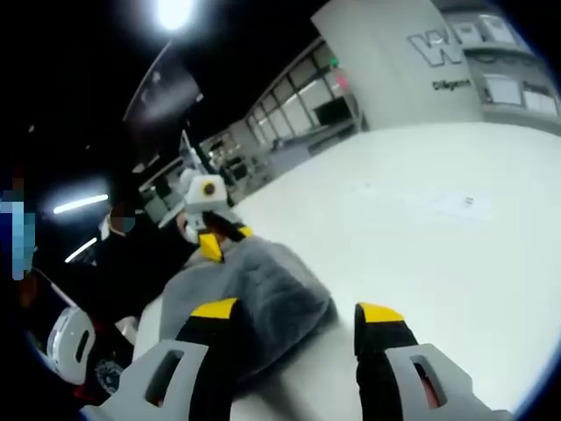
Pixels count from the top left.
What distance separates pixel x=294, y=239 from the camera? Round it. Answer: 31 centimetres
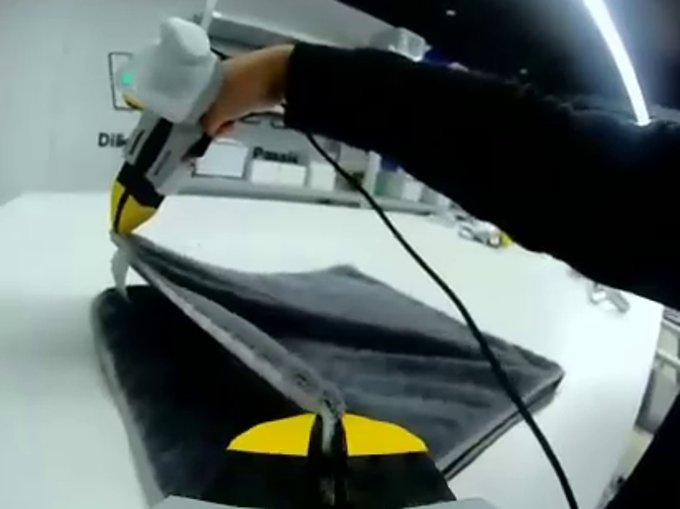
What distance separates pixel x=338, y=149 from the camera? Round it. Answer: 323 centimetres
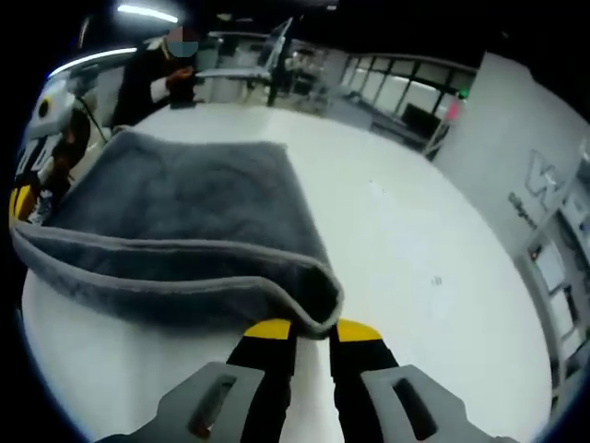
What distance separates the grey towel @ x=184, y=203 from the camera? Round it. Answer: 17 centimetres
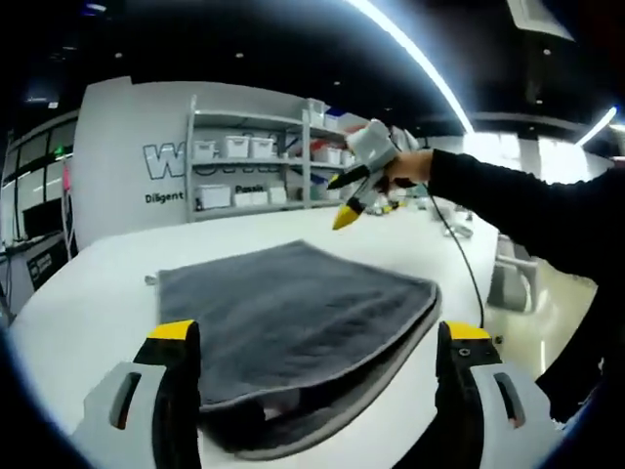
What distance separates the dark grey folded towel @ x=292, y=313 from the camera? Round it. Answer: 22 centimetres
